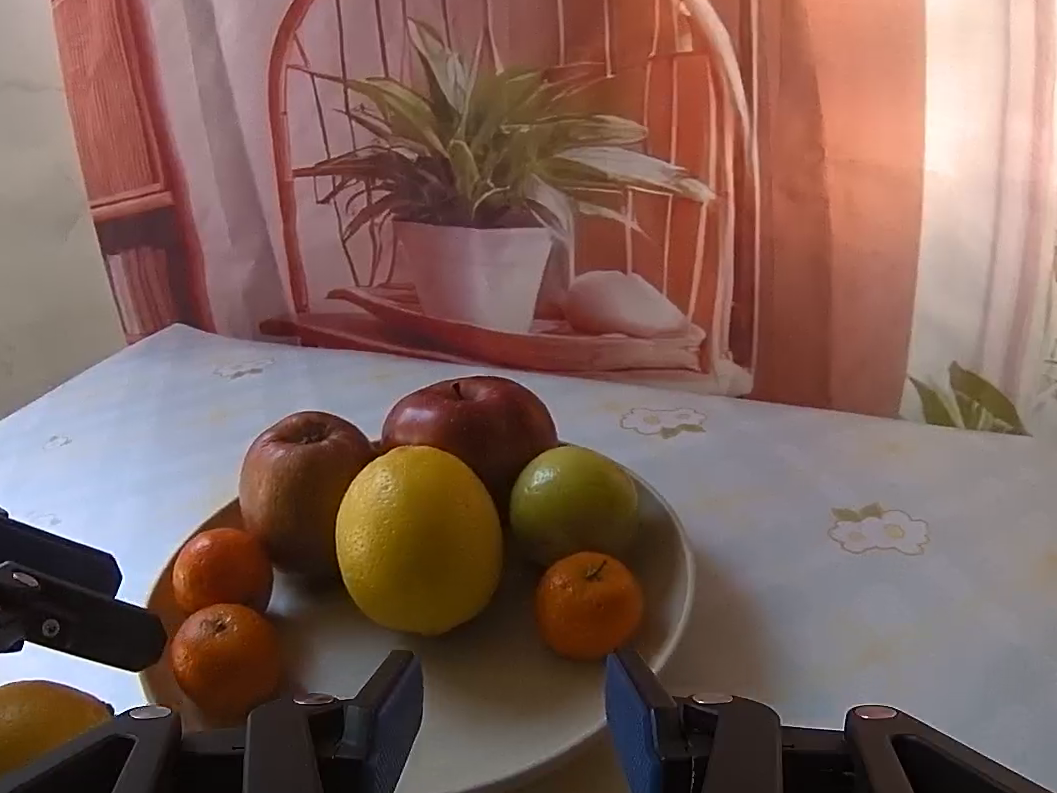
Question: From the camera's view, to catch the small orange at 589,596 before it topples sideways into the lemon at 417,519, put the support on its left or right side?
Answer: left

Question: If the lemon is pushed straight away from the small orange at 589,596, which way does the lemon slide in the image, left or right?
Answer: left

